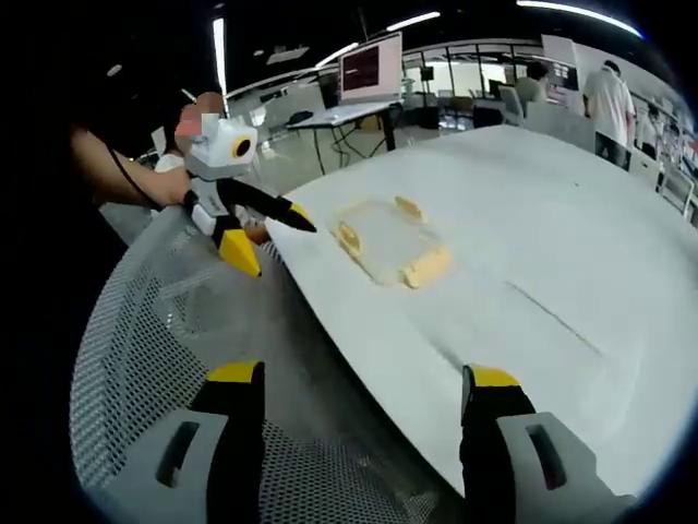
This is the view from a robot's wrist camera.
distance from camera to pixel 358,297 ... 0.25 m
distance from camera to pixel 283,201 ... 0.27 m
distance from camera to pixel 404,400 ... 0.16 m
